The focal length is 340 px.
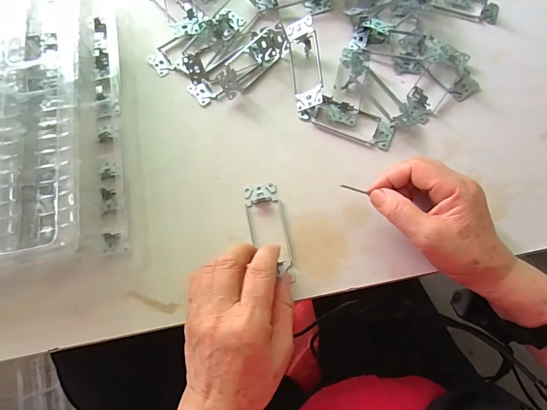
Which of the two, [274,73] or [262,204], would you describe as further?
[274,73]

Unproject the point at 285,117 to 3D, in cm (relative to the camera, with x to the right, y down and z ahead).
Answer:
(1.5, -10.0, 38.8)

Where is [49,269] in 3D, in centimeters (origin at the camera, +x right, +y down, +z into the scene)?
(-21.1, 6.1, 33.8)

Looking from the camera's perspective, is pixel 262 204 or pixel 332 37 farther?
pixel 332 37

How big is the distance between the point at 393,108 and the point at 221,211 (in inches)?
8.91

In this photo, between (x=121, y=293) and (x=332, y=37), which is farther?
(x=332, y=37)

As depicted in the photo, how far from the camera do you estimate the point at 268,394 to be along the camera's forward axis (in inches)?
10.57

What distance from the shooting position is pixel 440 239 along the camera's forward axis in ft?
0.880

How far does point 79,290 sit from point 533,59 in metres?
0.562

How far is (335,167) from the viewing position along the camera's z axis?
366 mm

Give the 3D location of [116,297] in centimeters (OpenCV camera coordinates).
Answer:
(-15.0, 8.9, 33.9)

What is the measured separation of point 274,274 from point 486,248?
173mm

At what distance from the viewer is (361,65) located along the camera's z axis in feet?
1.294

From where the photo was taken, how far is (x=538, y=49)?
0.394 meters

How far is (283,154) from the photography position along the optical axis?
374 millimetres

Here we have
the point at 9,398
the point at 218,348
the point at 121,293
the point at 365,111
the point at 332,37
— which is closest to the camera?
the point at 218,348

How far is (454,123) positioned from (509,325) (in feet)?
0.709

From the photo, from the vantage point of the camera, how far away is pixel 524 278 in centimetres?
26.9

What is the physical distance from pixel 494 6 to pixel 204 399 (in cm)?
54.5

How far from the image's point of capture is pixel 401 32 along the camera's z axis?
1.349 feet

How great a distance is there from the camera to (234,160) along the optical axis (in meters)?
0.378

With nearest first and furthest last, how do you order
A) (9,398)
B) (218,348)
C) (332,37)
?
(218,348)
(332,37)
(9,398)

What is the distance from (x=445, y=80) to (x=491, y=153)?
0.327 ft
